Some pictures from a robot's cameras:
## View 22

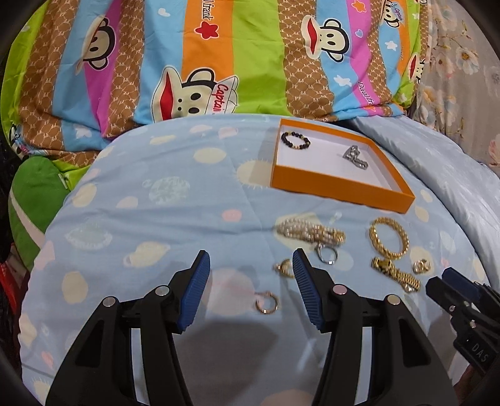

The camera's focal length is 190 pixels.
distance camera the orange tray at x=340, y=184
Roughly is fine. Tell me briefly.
Roughly 0.21 metres.
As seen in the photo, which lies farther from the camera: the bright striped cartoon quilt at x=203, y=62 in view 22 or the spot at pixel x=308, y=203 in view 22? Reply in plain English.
The bright striped cartoon quilt at x=203, y=62 in view 22, by depth.
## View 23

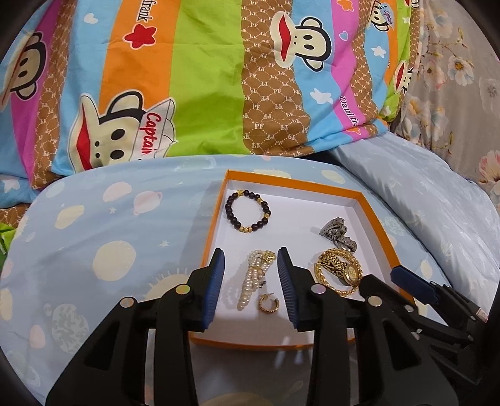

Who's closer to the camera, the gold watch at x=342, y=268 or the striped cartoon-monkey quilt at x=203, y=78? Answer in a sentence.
The gold watch is in front.
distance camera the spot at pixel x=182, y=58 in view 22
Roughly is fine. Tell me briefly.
About 0.34 metres.
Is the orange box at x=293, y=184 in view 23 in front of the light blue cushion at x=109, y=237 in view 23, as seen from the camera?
No.
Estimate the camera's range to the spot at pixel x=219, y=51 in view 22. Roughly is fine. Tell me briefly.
Estimated at 0.38 metres.
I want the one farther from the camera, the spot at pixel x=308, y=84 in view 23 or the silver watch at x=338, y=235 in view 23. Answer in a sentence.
The spot at pixel x=308, y=84 in view 23 is the more distant one.
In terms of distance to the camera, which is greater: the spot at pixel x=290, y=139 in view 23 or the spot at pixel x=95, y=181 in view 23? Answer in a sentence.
The spot at pixel x=290, y=139 in view 23 is deeper.
